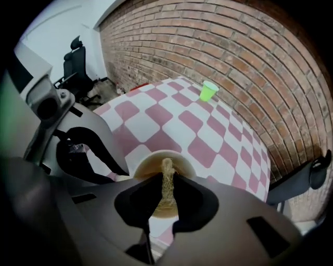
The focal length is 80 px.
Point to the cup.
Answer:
(157, 162)

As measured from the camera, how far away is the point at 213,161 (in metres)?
0.207

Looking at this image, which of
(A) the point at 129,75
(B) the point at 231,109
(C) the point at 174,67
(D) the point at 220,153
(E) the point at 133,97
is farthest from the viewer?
(A) the point at 129,75

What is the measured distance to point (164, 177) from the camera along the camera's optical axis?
0.342ft

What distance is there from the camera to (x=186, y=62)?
1.252 feet

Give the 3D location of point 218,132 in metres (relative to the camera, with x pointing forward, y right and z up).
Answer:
(0.265, 0.188, 0.008)

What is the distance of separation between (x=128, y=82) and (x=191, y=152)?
1289 millimetres

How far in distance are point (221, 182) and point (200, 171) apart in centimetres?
7.7

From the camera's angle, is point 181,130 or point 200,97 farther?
point 200,97

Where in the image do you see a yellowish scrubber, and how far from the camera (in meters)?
(167,182), 0.103 meters

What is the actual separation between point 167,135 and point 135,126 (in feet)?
0.318

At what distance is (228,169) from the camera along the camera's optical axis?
20.1cm

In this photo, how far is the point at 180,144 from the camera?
0.216 m

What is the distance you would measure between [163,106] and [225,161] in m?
0.281

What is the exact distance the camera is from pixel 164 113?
0.261m

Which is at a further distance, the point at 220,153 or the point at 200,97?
the point at 200,97

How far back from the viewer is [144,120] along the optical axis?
0.234 metres

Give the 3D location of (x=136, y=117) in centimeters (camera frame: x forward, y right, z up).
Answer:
(23.7, -9.7, 5.5)

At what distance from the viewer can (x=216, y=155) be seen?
0.218m
